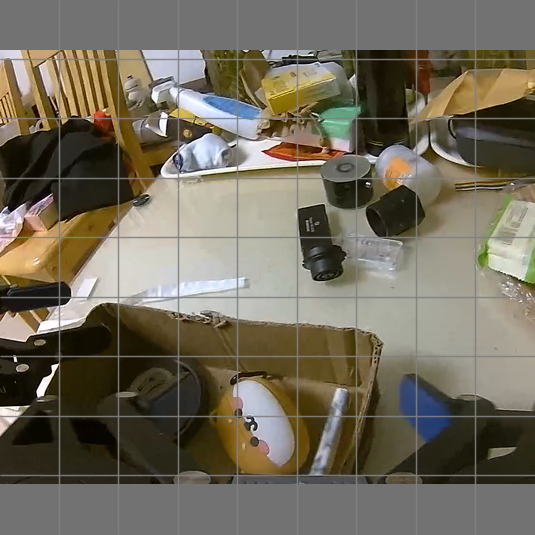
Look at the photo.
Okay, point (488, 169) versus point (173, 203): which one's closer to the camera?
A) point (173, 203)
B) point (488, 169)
B
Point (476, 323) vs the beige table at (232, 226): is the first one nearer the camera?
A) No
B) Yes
B
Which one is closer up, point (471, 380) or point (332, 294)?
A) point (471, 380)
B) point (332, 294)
A
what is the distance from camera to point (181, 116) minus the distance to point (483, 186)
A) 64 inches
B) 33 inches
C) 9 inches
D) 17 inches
C
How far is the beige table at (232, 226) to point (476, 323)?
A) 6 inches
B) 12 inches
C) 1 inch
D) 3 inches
B
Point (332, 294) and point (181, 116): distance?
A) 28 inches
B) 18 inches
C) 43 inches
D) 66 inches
B
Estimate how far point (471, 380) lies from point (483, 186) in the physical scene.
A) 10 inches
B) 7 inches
A
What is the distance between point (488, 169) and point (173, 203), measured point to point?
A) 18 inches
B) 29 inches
A
